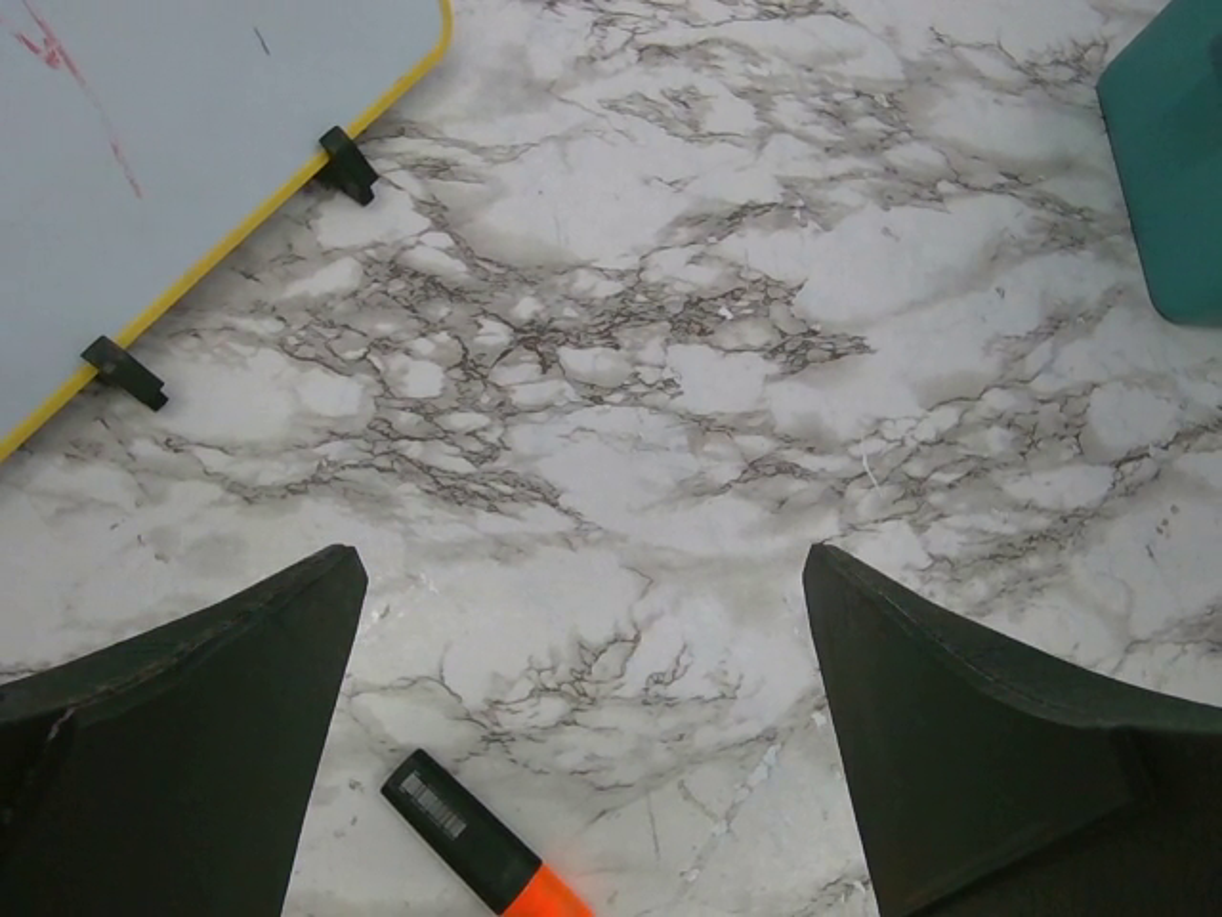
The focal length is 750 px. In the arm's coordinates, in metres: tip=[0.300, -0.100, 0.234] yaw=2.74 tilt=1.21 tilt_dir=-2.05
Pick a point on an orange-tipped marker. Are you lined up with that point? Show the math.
Orange-tipped marker: at (499, 868)
Spot straight below the gripper: (515, 654)
Error right in the image ≈ -0.004 m
Error up in the image ≈ -0.088 m
Image right, in the arm's axes = (cos(yaw), sin(yaw)) = (cos(2.74), sin(2.74)) = (-0.920, 0.391)
Image up, in the arm's axes = (-sin(yaw), cos(yaw)) = (-0.391, -0.920)
Move = error right * image right + error up * image up = -0.004 * (-0.920, 0.391) + (-0.088) * (-0.391, -0.920) = (0.038, 0.079) m
Target = tip + move = (0.300, -0.100) + (0.038, 0.079) = (0.338, -0.021) m
Length of the move = sqrt(0.038^2 + 0.079^2) = 0.088 m
Lined up (within 0.02 m)? 0.088 >= 0.02, so no
